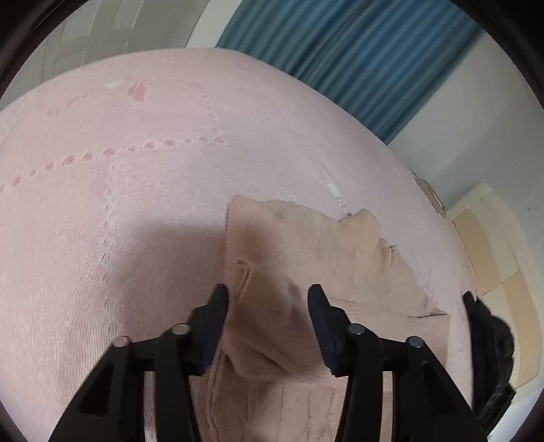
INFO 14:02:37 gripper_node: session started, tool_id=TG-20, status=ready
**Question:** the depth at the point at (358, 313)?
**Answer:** about 7.4 in

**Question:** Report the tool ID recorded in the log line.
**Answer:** TG-20

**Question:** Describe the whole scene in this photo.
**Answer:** A crumpled beige garment or piece of fabric lies on a pale pink, textured cover. Dark gripper fingers reach in from the bottom of the view. Behind the cover are pale surfaces and a blue-grey area, with a dark object off to the right.

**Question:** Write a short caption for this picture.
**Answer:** Gripper reaching toward crumpled beige fabric

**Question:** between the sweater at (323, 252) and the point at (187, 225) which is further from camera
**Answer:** the sweater at (323, 252)

